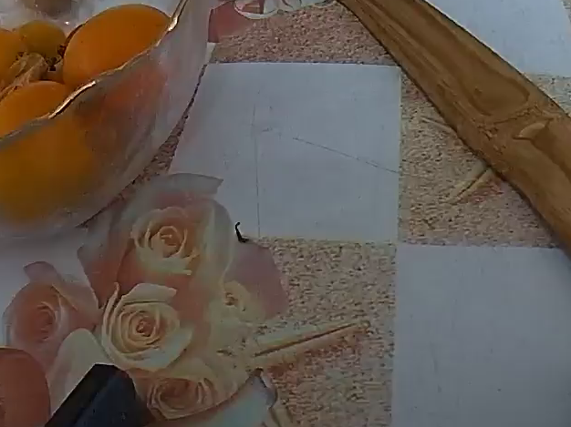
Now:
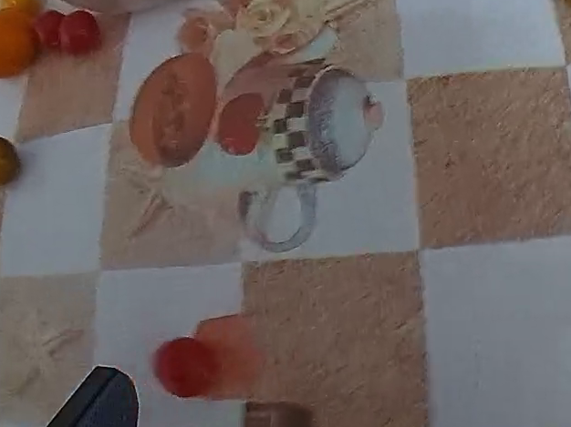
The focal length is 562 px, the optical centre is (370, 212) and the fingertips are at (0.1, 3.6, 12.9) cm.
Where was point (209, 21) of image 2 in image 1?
[62, 300]
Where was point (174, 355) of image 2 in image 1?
out of view
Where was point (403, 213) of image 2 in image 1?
out of view
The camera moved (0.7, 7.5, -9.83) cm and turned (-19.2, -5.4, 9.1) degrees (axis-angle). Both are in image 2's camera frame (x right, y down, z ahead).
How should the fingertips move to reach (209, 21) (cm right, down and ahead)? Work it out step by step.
Same point in image 1: (62, 300)
Lens distortion: too large to triangulate
Depth ≈ 23.3 cm
Right of the camera ≈ -7.2 cm
Down from the camera ≈ -8.5 cm
Offset = (right, down, depth) − fingertips = (-7.2, -8.5, 23.3) − (0.1, 3.6, 12.9) = (-7.3, -12.1, 10.4) cm
Between the fingers? no
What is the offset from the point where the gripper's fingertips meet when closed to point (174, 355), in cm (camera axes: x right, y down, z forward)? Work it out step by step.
Same point in image 1: out of view, so can't triangulate
Depth ≈ 18.1 cm
Right of the camera ≈ -6.7 cm
Down from the camera ≈ 4.9 cm
Offset = (right, down, depth) − fingertips = (-6.7, 4.9, 18.1) − (0.1, 3.6, 12.9) = (-6.8, 1.3, 5.2) cm
Between the fingers? no
